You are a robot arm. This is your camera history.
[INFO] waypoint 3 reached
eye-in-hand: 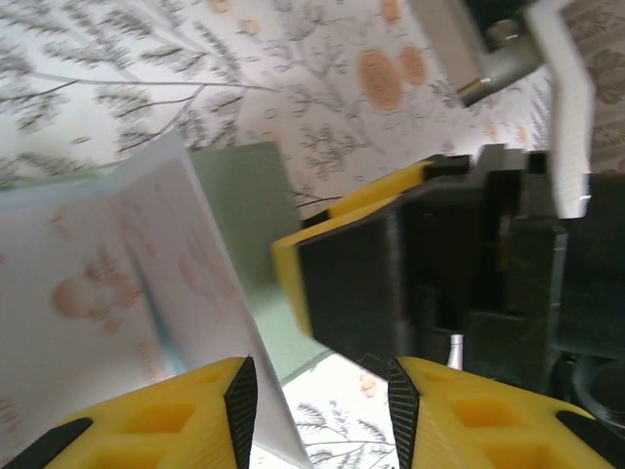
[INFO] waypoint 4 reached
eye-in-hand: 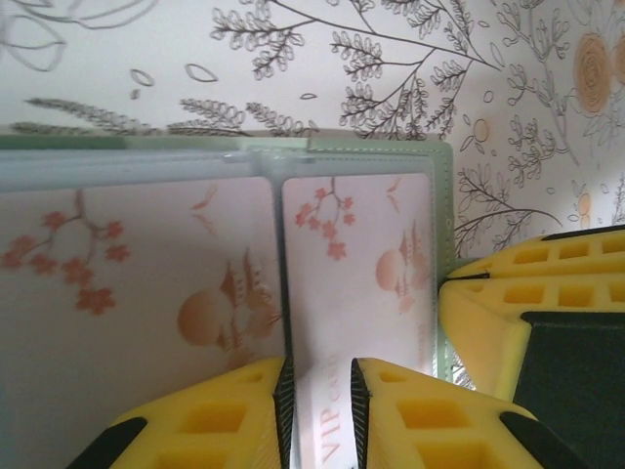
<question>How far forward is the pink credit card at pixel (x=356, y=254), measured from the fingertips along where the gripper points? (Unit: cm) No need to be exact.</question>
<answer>3 cm</answer>
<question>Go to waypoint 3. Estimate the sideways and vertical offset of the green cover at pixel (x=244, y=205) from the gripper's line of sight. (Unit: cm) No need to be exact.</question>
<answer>left 3 cm, up 1 cm</answer>
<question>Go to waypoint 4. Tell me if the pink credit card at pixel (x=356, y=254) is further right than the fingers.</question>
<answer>yes</answer>
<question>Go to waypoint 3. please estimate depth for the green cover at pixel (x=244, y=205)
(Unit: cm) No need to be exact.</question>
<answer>16 cm</answer>
